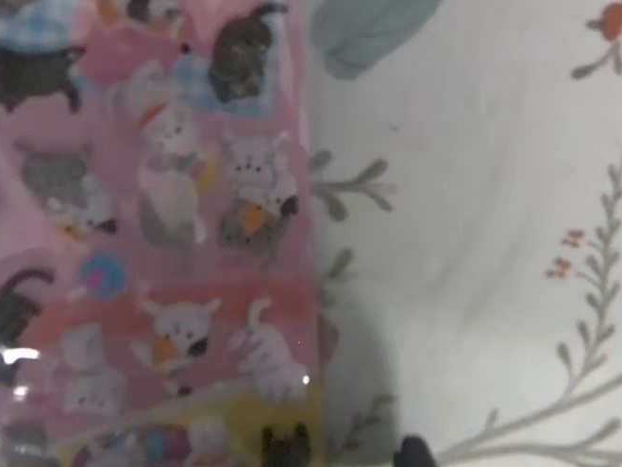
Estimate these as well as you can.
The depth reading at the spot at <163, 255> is 9 centimeters.
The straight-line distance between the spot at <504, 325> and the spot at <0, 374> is 7 centimeters.
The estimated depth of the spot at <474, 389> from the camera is 11 centimeters.
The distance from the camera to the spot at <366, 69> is 9 centimeters.
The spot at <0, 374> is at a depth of 9 centimeters.
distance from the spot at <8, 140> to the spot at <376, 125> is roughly 5 centimeters
